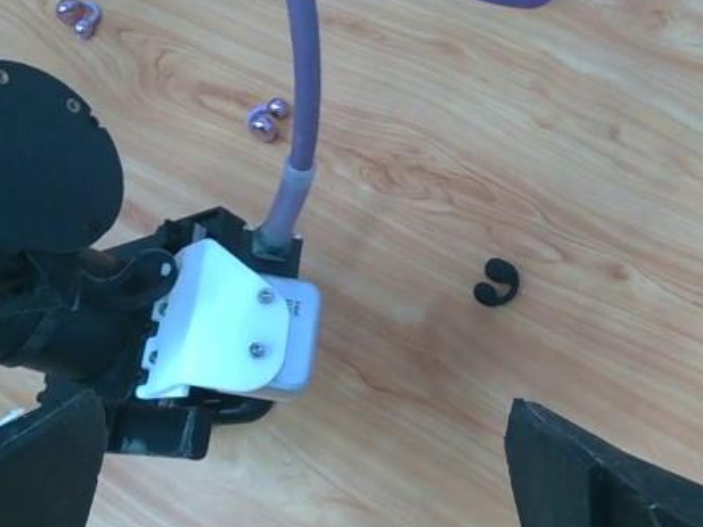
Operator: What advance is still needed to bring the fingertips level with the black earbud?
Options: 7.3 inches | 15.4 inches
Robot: 7.3 inches
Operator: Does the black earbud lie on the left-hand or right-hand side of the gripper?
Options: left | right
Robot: right
